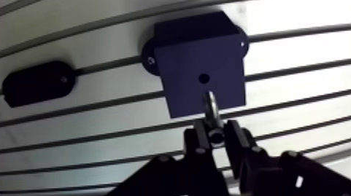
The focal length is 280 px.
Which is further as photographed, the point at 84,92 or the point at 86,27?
the point at 84,92

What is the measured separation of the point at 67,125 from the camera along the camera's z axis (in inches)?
14.01

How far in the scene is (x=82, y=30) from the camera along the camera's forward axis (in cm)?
29.4

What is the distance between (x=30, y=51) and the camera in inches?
11.64

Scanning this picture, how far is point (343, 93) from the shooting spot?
0.351 meters

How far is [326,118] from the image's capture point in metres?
0.370

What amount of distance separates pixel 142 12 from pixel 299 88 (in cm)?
21.7

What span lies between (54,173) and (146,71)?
0.238 meters

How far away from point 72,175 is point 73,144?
68mm

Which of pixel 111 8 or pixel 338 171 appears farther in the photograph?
pixel 338 171

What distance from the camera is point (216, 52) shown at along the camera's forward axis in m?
0.233

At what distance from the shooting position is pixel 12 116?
0.344 metres

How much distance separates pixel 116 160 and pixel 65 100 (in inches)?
4.84

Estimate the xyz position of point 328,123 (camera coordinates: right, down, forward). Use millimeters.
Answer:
(233, 37, 378)

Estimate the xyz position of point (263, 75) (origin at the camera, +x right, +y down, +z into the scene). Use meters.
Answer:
(0.107, -0.028, 0.332)

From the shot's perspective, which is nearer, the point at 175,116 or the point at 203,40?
the point at 203,40

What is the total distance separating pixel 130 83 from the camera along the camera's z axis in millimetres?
327
